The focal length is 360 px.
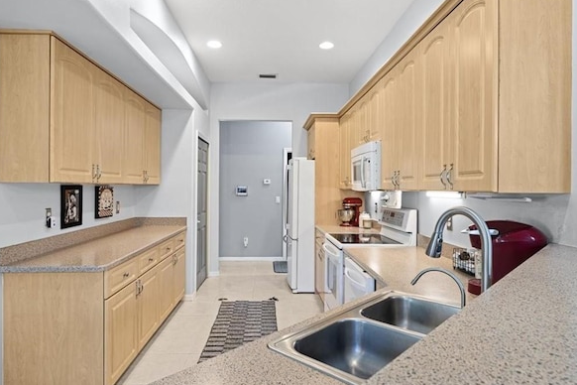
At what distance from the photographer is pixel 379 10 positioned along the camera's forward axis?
11.0 ft

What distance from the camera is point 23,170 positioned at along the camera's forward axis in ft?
6.89

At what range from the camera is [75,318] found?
84.0 inches

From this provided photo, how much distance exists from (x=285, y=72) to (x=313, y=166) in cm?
147

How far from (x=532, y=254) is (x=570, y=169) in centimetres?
39

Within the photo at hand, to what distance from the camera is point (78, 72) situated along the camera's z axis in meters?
2.41

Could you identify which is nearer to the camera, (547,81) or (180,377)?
(180,377)

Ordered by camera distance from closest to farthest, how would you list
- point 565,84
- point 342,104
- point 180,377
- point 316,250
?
point 180,377 → point 565,84 → point 316,250 → point 342,104

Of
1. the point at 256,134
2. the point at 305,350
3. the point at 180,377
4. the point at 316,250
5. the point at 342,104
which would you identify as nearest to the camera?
the point at 180,377

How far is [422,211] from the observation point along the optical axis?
3.07 meters

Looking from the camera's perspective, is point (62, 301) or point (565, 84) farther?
point (62, 301)

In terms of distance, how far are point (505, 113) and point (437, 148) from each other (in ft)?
1.72

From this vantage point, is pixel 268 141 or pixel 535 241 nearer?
pixel 535 241

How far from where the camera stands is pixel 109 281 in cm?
224

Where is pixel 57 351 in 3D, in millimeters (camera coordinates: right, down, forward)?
(-1378, 950, 2116)

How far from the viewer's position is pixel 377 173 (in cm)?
315

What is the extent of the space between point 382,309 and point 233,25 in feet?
10.3

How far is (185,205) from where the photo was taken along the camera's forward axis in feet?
14.2

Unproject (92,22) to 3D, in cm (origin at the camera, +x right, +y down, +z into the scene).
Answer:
(-108, -94, 194)

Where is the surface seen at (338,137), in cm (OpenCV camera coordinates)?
(66, -73, 477)

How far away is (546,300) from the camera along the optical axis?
2.74ft

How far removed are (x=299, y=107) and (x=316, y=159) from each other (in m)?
1.21

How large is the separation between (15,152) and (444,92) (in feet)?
8.21
